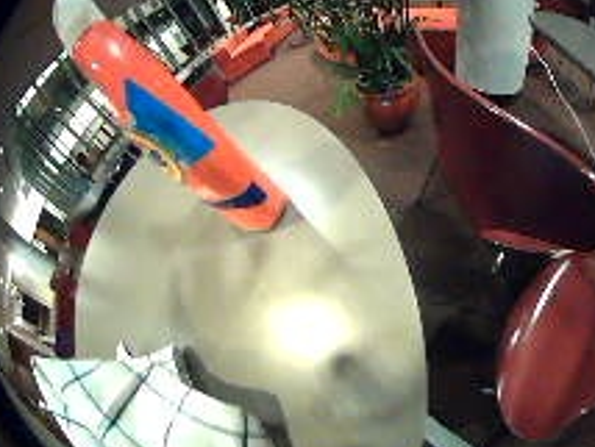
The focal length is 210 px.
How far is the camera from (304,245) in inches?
7.43

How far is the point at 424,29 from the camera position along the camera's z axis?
2.962 ft

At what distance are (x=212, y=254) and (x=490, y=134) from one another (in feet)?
1.145

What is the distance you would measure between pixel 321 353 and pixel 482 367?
899 millimetres

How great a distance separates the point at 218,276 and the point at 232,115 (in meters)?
0.325

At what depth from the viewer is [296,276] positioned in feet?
0.590

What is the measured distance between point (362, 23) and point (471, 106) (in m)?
0.850

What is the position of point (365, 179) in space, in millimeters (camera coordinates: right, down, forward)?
(63, -42, 186)

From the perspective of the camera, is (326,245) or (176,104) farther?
(326,245)

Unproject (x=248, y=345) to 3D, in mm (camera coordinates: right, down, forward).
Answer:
(-46, 107, 173)

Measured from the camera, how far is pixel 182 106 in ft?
0.347

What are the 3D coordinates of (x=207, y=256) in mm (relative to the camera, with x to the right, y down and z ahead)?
(-107, 39, 242)

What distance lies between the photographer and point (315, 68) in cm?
222.4

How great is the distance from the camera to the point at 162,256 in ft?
0.950

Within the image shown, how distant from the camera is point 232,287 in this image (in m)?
0.207

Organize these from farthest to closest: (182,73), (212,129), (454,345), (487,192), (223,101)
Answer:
1. (182,73)
2. (223,101)
3. (454,345)
4. (487,192)
5. (212,129)

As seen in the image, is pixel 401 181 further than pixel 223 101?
Yes

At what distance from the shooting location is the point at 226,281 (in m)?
0.213

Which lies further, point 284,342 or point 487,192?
point 487,192

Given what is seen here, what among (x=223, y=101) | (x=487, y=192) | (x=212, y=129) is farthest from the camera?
(x=223, y=101)

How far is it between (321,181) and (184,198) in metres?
0.241

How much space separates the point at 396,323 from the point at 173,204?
0.364m

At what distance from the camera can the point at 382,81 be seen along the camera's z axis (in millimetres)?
856
